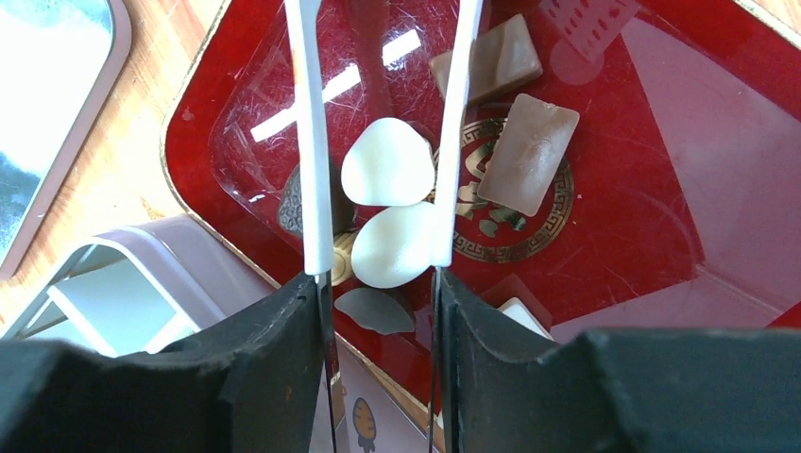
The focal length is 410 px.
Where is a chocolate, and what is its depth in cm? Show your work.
Location: (529, 150)
Opposite edges: (506, 206), (549, 104)
Apparent span = sqrt((549 - 506)^2 + (206 - 104)^2) = 111 px
Actual span: about 3.5 cm
Distance from the camera = focal length * actual span / apparent span = 410 * 3.5 / 111 = 12.9 cm
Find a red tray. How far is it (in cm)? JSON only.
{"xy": [669, 214], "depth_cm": 14.4}
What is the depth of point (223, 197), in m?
0.175
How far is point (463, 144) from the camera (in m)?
0.152
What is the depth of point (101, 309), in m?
0.156
